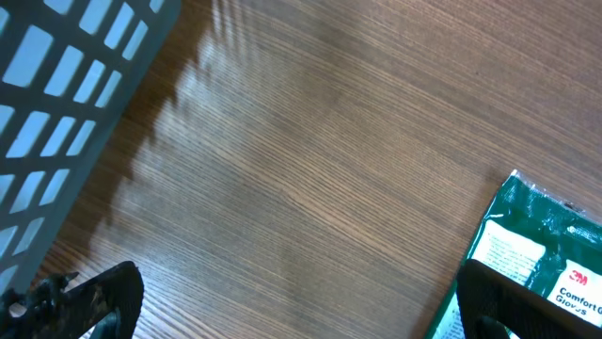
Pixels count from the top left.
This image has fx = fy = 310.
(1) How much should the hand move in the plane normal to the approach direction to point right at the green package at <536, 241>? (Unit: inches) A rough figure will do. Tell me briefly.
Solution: Move 8 inches to the right and 4 inches down.
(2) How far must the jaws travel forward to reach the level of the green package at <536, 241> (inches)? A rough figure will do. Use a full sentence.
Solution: Only counting the approach direction, the green package at <536, 241> is forward of the fingertip plane by 5 inches.
